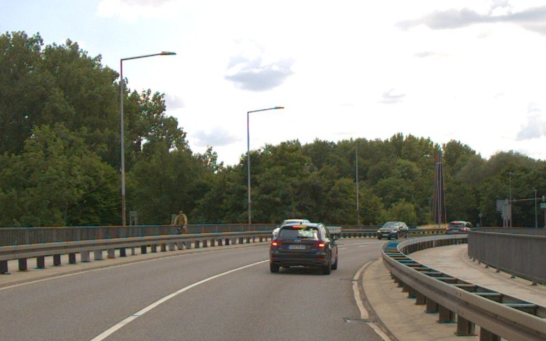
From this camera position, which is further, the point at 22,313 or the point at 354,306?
the point at 354,306

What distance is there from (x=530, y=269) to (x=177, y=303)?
8.26m

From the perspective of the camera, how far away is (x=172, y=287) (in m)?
18.6

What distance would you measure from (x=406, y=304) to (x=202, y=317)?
383 centimetres

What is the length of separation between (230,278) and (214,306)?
23.7 feet

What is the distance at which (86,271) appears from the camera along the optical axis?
23620mm

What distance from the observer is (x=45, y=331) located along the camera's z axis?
37.2 ft

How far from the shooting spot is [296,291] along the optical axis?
18.8 meters

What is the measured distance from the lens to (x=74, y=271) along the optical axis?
23070 millimetres

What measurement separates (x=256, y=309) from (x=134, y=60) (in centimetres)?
2721

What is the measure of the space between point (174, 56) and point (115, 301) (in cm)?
2601

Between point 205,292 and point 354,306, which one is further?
point 205,292

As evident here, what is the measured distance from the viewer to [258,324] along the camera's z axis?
12815 millimetres

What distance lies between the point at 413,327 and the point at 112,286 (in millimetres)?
8682

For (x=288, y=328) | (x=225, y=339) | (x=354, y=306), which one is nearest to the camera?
(x=225, y=339)

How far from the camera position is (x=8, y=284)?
1834 cm

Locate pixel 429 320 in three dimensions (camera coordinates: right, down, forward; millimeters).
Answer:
(2296, 2100, 12845)

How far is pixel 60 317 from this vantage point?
1306 centimetres

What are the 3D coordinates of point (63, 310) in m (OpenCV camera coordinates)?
(-3.41, 2.16, 13.91)

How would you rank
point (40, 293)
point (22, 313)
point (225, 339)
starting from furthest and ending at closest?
point (40, 293), point (22, 313), point (225, 339)

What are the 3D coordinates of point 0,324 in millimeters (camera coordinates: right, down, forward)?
(-3787, 2024, 11838)

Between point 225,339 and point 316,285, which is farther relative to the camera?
point 316,285

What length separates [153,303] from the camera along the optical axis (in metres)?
15.2
